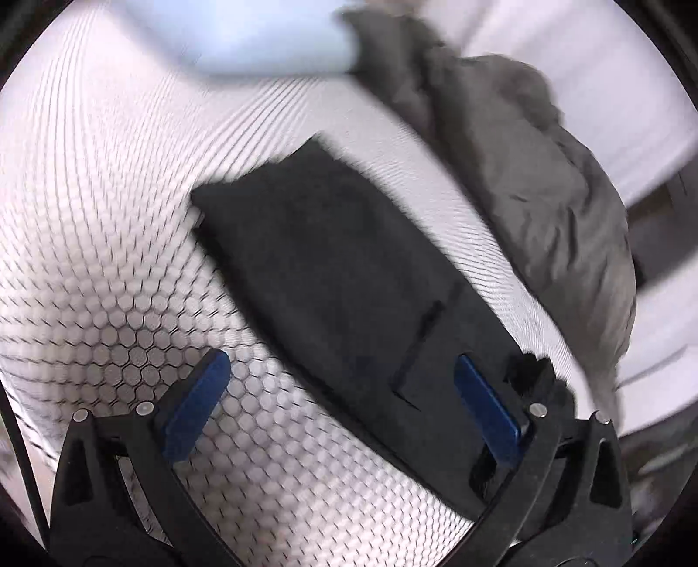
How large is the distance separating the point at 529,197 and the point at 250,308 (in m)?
0.52

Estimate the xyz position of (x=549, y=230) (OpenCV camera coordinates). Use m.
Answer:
(0.412, -0.103, 0.416)

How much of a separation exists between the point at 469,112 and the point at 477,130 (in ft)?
0.13

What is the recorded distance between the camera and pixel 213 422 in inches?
4.77

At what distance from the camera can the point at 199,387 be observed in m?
0.08

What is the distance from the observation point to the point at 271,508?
0.11 meters

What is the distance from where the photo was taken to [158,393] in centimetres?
11.0

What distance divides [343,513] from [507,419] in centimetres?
14.1

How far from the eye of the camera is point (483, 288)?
0.37 metres

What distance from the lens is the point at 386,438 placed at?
0.17 m

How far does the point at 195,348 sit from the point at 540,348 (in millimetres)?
564

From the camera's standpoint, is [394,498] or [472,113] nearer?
[394,498]

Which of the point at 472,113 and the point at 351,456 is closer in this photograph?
the point at 351,456

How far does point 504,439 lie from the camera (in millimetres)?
62

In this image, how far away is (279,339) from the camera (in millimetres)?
167

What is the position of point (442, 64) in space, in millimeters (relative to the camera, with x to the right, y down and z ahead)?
(192, -420, 370)

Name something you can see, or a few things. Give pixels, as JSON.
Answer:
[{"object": "black pants", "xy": [340, 271]}, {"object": "honeycomb mattress", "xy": [109, 262]}]
